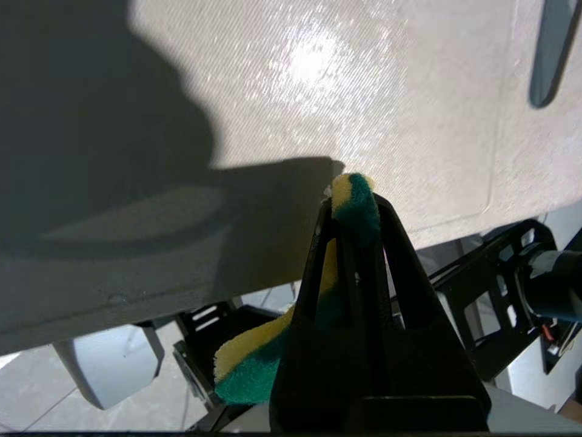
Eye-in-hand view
the spot at pixel [518, 255] distance to camera = 50.7cm
lens-to-spot at pixel [504, 256] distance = 50.4cm
the spot at pixel [510, 243] to the spot at pixel [495, 278] straight line = 5.3cm
the spot at pixel [474, 289] depth value = 48.0cm
